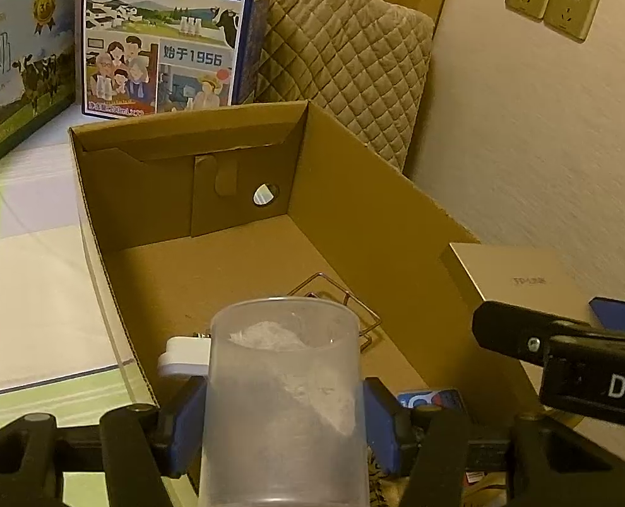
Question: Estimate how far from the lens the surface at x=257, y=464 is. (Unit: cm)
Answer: 11.3 centimetres

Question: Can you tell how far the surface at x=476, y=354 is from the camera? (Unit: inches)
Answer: 11.9 inches

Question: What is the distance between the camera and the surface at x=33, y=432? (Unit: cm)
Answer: 7.7 centimetres

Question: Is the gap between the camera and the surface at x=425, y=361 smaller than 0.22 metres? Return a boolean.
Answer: false

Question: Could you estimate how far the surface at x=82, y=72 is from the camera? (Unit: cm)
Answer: 54.0 centimetres

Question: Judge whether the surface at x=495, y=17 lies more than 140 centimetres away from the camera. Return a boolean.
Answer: false

